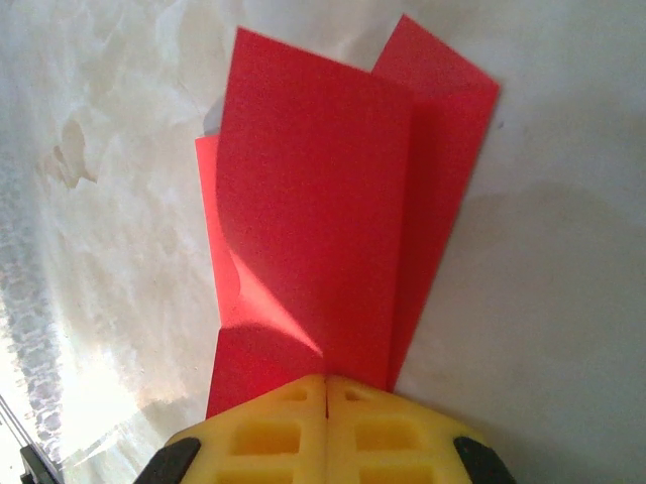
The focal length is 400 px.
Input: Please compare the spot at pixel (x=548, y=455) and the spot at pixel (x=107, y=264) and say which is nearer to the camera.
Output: The spot at pixel (x=548, y=455)
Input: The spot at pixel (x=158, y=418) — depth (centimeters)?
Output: Around 17.2 centimeters
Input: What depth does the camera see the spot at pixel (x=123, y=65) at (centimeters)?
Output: Around 12.3 centimeters
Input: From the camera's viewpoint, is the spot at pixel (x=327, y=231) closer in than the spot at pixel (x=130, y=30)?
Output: Yes
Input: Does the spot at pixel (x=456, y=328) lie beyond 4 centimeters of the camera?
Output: Yes
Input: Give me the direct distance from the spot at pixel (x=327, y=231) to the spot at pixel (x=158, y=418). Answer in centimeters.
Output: Around 14.4 centimeters
